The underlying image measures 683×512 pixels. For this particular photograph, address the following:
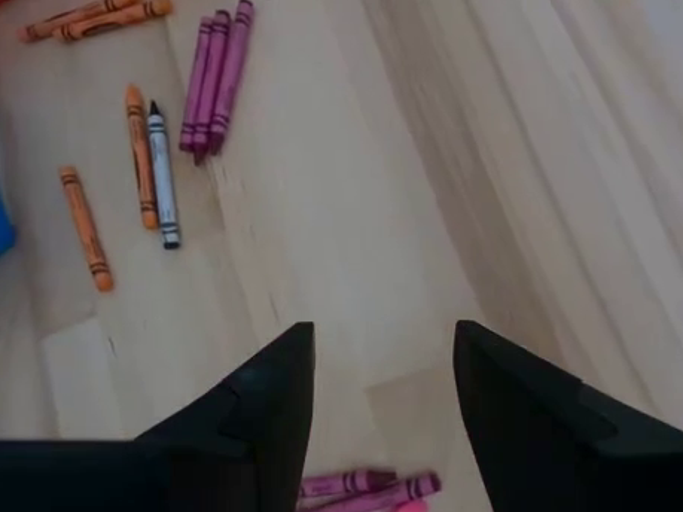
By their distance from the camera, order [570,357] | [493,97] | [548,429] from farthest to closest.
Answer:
1. [493,97]
2. [570,357]
3. [548,429]

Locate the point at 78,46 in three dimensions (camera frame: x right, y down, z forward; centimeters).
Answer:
(-17.0, -13.5, 30.9)

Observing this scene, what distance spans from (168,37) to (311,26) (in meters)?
0.09

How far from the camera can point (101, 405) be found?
0.27 m

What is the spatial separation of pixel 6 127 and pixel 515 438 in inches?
14.30

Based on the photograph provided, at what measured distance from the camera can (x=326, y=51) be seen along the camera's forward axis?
26.3 cm

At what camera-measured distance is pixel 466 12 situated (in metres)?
0.25

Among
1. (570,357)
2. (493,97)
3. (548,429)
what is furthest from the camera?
(493,97)

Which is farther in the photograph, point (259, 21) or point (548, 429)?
point (259, 21)

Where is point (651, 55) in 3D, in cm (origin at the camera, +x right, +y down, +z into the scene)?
(14.3, -9.2, 22.1)

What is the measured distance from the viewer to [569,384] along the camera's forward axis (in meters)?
0.07

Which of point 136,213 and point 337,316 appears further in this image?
point 136,213

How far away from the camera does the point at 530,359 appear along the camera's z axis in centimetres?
8.5

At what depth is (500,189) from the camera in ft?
0.75

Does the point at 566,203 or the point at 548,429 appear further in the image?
the point at 566,203

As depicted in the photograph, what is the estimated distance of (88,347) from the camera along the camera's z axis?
276mm

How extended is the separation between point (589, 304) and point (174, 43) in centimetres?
26.9

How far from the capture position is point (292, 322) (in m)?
0.25

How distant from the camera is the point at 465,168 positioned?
23.5 centimetres

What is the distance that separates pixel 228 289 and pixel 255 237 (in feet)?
0.10

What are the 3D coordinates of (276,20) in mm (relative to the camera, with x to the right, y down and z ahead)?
(-37, -134, 274)

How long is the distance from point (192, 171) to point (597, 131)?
0.687 feet

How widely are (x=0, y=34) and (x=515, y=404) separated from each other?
0.40m
